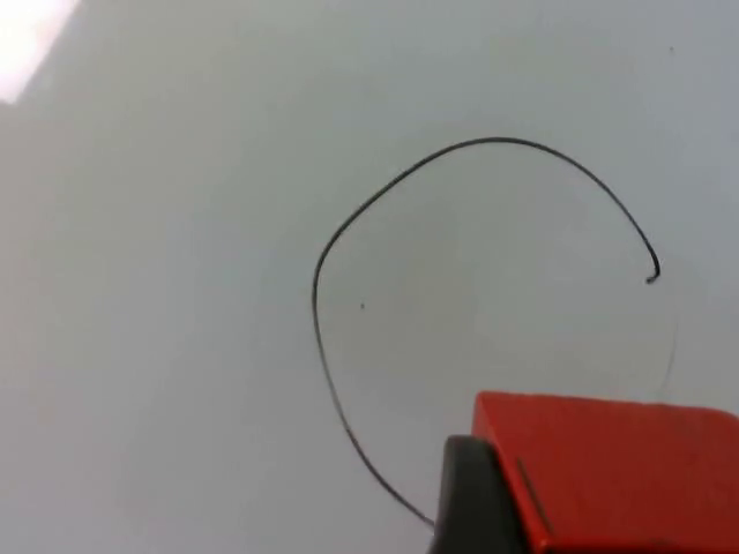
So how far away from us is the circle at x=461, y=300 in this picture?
approximately 21cm

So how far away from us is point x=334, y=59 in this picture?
approximately 23cm

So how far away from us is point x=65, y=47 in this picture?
approximately 23cm

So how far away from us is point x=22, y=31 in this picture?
approximately 24cm

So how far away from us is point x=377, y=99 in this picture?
approximately 22cm

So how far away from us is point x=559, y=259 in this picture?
approximately 21cm

